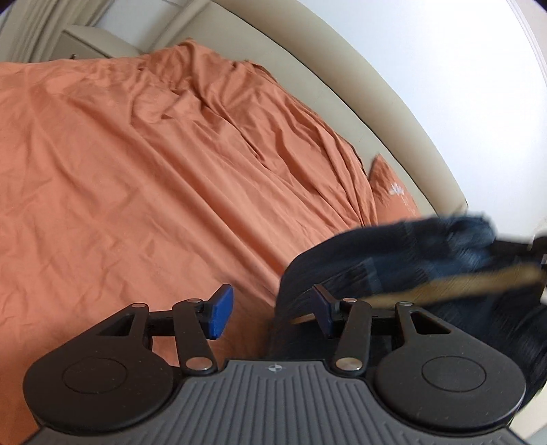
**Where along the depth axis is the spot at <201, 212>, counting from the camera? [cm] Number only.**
31.6

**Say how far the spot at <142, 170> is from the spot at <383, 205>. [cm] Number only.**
101.6

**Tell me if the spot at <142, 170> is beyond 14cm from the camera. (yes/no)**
yes

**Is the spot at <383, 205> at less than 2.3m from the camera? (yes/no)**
yes

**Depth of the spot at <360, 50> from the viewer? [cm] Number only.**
95.2

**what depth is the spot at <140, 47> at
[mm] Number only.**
899

